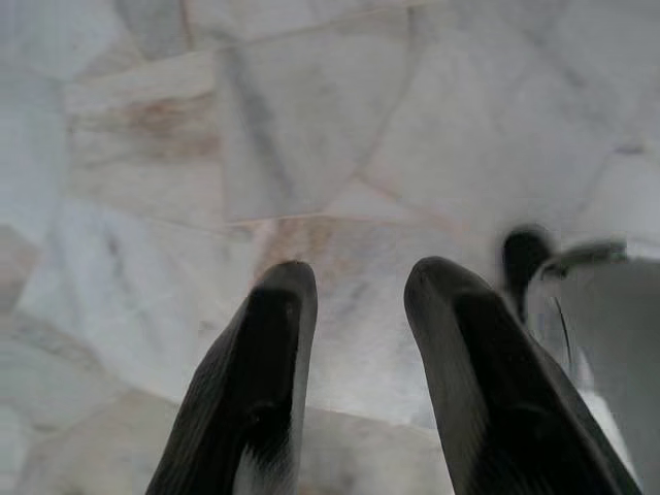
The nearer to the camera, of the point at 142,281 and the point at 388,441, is the point at 388,441.
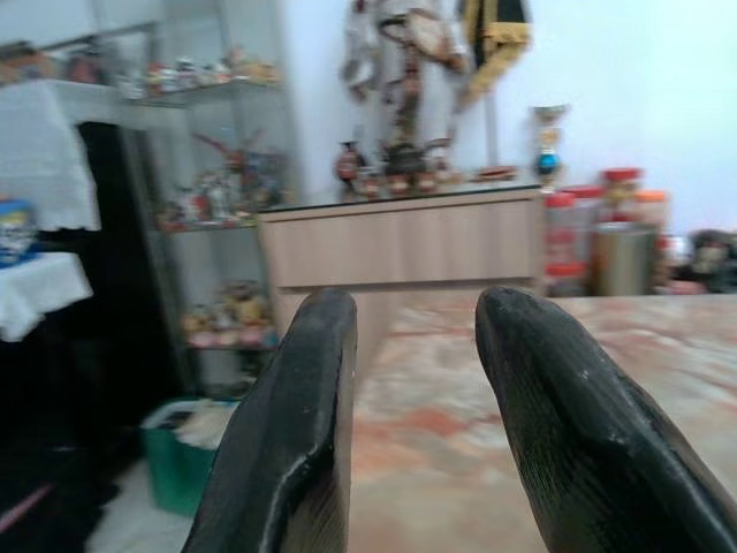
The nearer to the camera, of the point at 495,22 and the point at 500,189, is the point at 500,189.
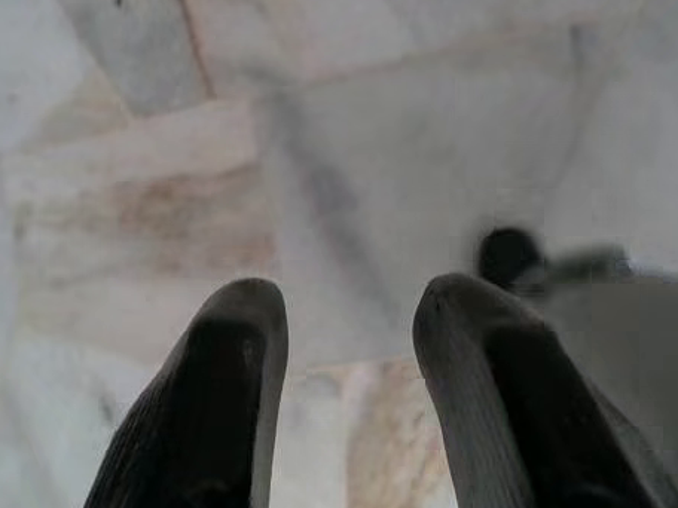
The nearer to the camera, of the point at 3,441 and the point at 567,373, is the point at 567,373.
